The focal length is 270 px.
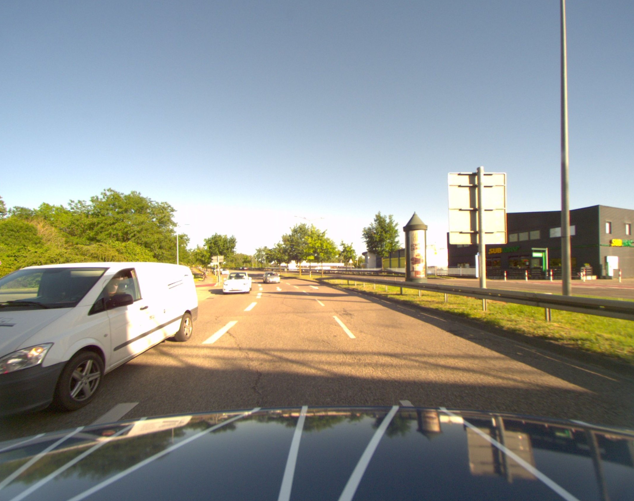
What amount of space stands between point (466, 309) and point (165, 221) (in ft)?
157

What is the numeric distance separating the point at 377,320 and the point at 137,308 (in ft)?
22.6

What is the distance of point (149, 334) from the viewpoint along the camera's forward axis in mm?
4612

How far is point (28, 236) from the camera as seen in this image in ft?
105

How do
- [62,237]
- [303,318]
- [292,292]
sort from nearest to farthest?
[303,318]
[292,292]
[62,237]

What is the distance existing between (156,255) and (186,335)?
4178cm

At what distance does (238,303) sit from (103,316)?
37.1 ft

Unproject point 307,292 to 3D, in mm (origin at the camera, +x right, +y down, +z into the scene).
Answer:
(-779, 3202, 19722)

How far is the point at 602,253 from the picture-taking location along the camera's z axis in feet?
92.7

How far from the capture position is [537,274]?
107 ft

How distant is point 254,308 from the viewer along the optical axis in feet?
41.0

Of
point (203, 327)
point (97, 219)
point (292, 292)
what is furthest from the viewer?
point (97, 219)

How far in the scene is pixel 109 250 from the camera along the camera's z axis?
32.9 m

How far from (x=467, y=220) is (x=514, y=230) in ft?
99.2

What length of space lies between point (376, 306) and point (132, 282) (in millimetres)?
9650

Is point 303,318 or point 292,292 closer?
point 303,318

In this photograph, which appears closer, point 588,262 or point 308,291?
point 308,291

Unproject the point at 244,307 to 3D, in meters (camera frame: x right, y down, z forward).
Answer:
(-3.68, 2.85, 13.09)

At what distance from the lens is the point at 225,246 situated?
47220 millimetres

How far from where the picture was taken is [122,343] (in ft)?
12.7

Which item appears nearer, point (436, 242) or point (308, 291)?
point (308, 291)

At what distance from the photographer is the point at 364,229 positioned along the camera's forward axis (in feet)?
147

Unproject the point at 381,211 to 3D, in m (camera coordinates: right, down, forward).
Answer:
(9.93, -5.98, 43.21)
